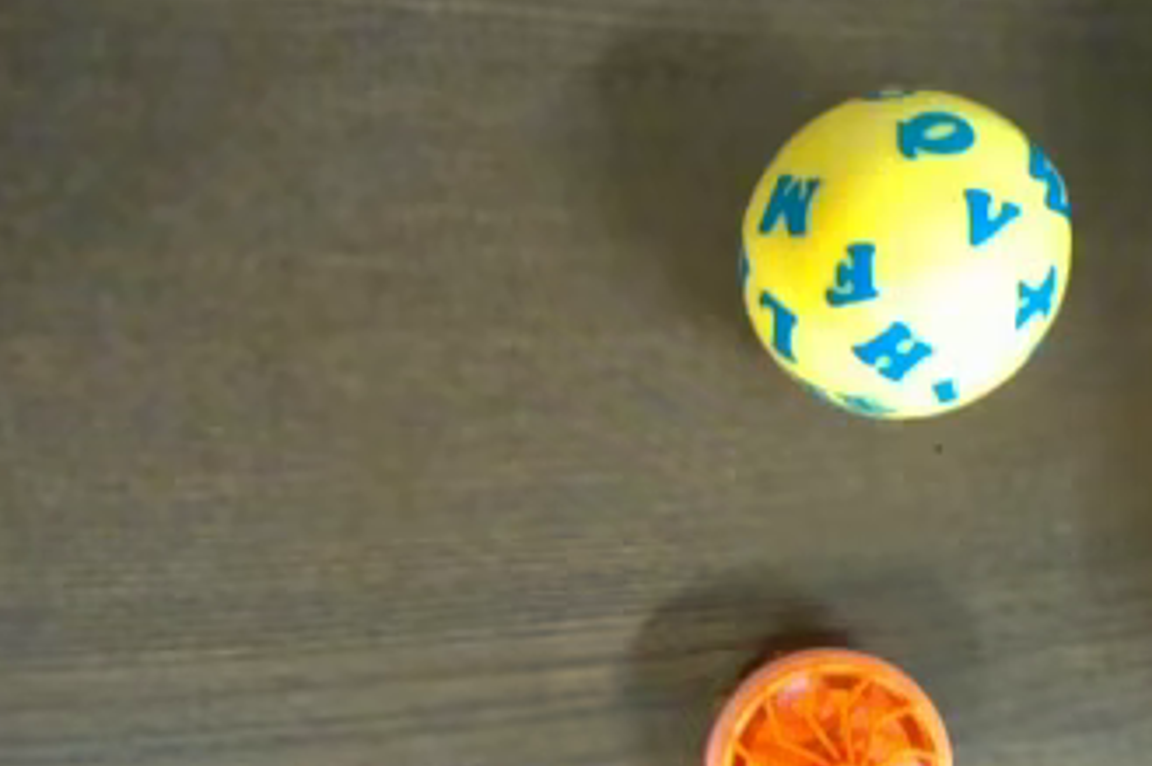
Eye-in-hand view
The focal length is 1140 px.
Could you tell me whether the yellow letter ball would fit into a gap 10 cm wide? Answer: Yes
From this vantage point, how far off is the orange disc (cm)? Round it. Answer: 23 cm
